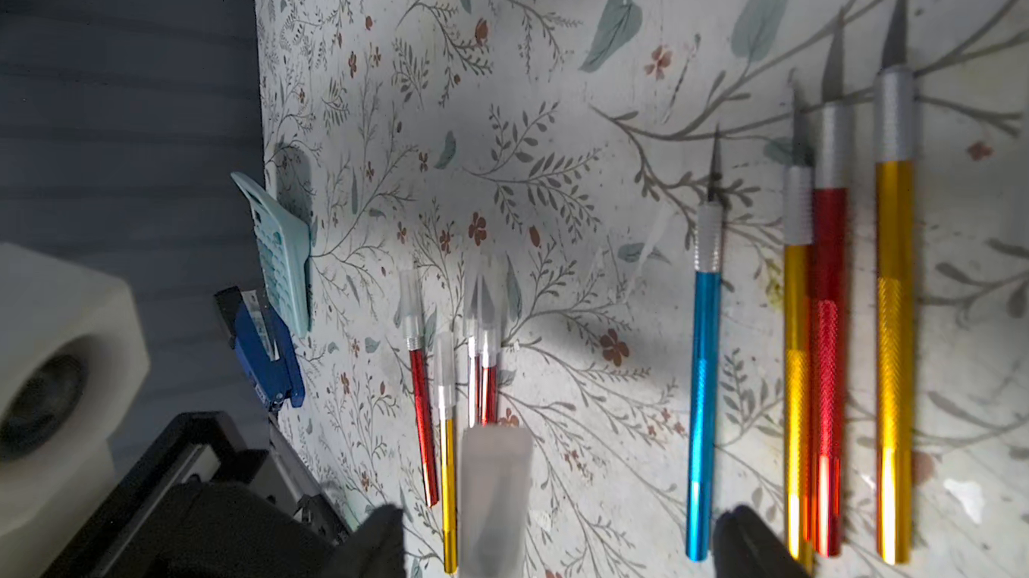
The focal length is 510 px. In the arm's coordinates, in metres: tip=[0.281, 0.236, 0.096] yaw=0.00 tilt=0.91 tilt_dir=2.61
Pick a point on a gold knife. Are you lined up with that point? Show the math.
Gold knife: at (795, 382)
Spot straight below the gripper: (783, 416)
Offset right in the image ≈ 0.006 m
Offset up in the image ≈ 0.013 m
Image right, in the arm's axes = (cos(yaw), sin(yaw)) = (cos(0.00), sin(0.00)) = (1.000, 0.000)
Image up, in the arm's axes = (-sin(yaw), cos(yaw)) = (0.000, 1.000)
Move = offset right × image right + offset up × image up = 0.006 × (1.000, 0.000) + 0.013 × (0.000, 1.000) = (0.006, 0.013) m
Target = tip + move = (0.281, 0.236) + (0.006, 0.013) = (0.287, 0.249) m
Length of the move = √(0.006² + 0.013²) = 0.014 m
Lined up (within 0.02 m)? 0.014 < 0.02, so yes
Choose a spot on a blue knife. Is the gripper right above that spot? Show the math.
Blue knife: at (705, 398)
Spot straight below the gripper: (783, 416)
Offset right in the image ≈ -0.023 m
Offset up in the image ≈ 0.001 m
Image right, in the arm's axes = (cos(yaw), sin(yaw)) = (cos(0.00), sin(0.00)) = (1.000, 0.000)
Image up, in the arm's axes = (-sin(yaw), cos(yaw)) = (0.000, 1.000)
Move = offset right × image right + offset up × image up = -0.023 × (1.000, 0.000) + 0.001 × (0.000, 1.000) = (-0.023, 0.001) m
Target = tip + move = (0.281, 0.236) + (-0.023, 0.001) = (0.258, 0.237) m
Length of the move = √((-0.023)² + 0.001²) = 0.023 m
Lined up (within 0.02 m)? 0.023 ≥ 0.02, so no
